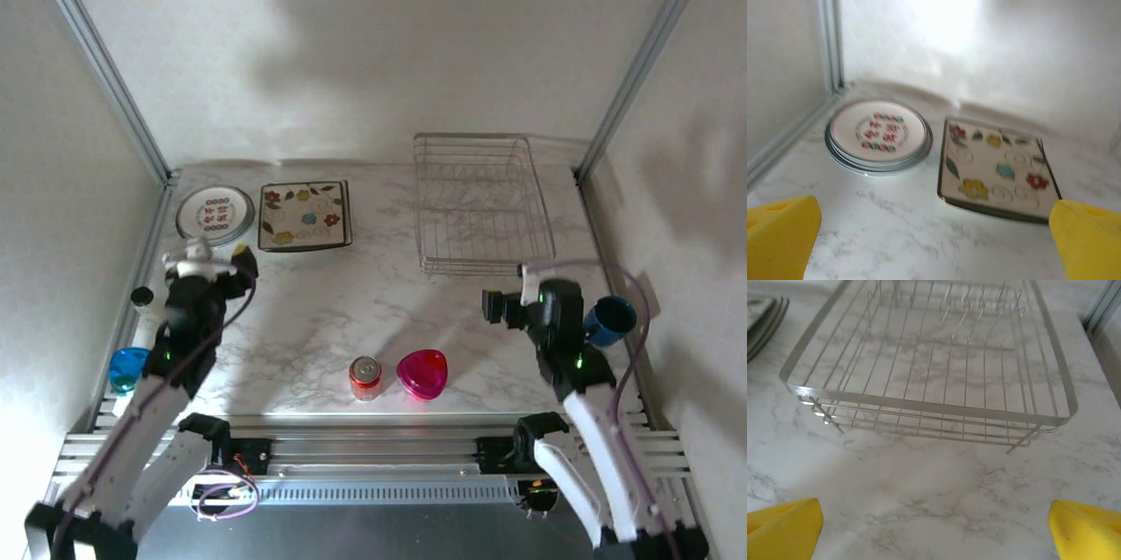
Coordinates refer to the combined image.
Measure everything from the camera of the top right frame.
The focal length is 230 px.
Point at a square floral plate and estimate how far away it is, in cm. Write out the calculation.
Position in the image: (997, 171)
Edge pixels: (941, 158), (1056, 185)
Size in pixels = sqrt((1056 - 941)**2 + (185 - 158)**2) = 118 px
Real size ~ 21.2 cm
Depth = focal length * real size / size in pixels = 230 * 21.2 / 118 = 41.3 cm
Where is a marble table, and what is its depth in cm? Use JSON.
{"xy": [893, 236], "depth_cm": 32.4}
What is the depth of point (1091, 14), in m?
0.419
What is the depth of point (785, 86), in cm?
44.6
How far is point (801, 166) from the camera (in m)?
0.379
